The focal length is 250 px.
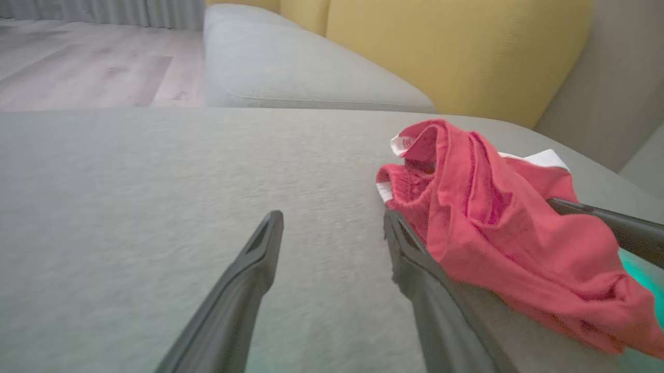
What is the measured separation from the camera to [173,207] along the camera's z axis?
0.511 feet

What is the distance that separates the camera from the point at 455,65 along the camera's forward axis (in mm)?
657

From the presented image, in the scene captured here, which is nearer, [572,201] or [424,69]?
[572,201]

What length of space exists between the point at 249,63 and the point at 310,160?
48.2 cm

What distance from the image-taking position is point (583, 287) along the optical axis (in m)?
0.12

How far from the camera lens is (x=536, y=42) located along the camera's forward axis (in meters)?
0.55

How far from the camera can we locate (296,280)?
0.437 ft

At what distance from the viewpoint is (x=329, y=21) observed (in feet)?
4.46

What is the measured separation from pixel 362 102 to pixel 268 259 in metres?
0.55

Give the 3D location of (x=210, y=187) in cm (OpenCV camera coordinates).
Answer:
(-8.5, -0.8, 17.4)

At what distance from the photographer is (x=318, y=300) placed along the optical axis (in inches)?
5.04

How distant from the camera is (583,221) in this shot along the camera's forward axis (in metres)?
0.14

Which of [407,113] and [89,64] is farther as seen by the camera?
[89,64]

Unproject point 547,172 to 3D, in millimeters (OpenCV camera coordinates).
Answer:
(172, -22, 198)

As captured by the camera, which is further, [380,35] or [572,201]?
[380,35]

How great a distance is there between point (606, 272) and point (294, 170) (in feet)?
0.66

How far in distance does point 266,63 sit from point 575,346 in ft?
2.19

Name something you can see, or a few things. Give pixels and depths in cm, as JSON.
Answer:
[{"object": "crumpled garment", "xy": [493, 222], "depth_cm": 13.1}, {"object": "yellow back cushion", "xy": [456, 52], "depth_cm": 65.1}]
